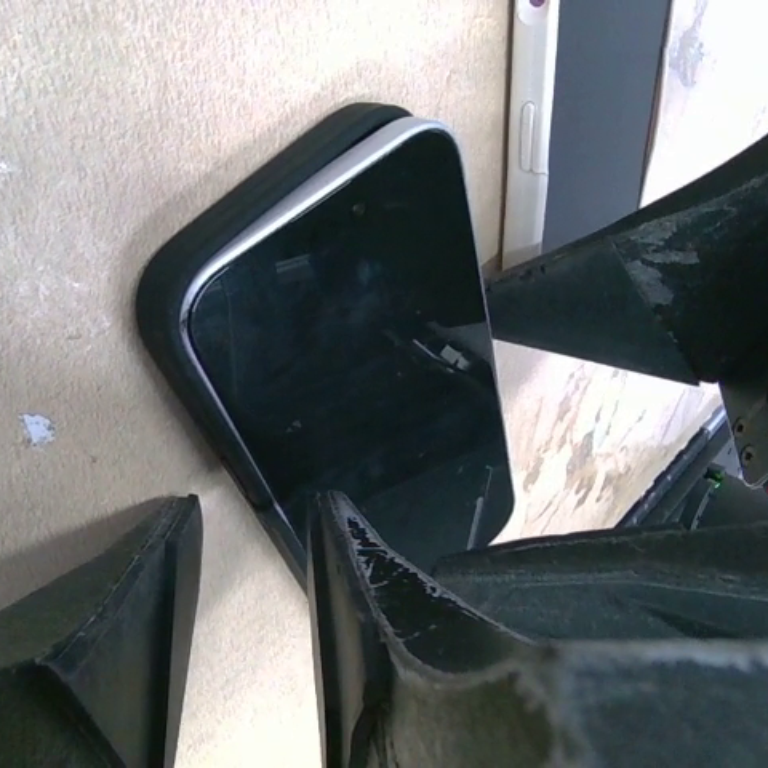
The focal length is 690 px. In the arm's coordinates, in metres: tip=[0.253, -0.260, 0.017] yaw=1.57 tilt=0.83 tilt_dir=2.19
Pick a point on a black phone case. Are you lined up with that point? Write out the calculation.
Black phone case: pixel (348, 127)
Where the gripper would land if it went straight down: (252, 505)
Error right in the image ≈ 0.026 m
Error up in the image ≈ 0.076 m
Image right, in the arm's axes = (cos(yaw), sin(yaw)) = (cos(1.57), sin(1.57)) = (0.001, 1.000)
Image up, in the arm's axes = (-sin(yaw), cos(yaw)) = (-1.000, 0.001)
Move = error right · image right + error up · image up = 0.026 · (0.001, 1.000) + 0.076 · (-1.000, 0.001) = (-0.076, 0.026) m
Goal = tip + move = (0.253, -0.260) + (-0.076, 0.026) = (0.177, -0.234) m
Distance to move = √((-0.076)² + 0.026²) = 0.080 m
Lined up (within 0.02 m)? 0.080 ≥ 0.02, so no
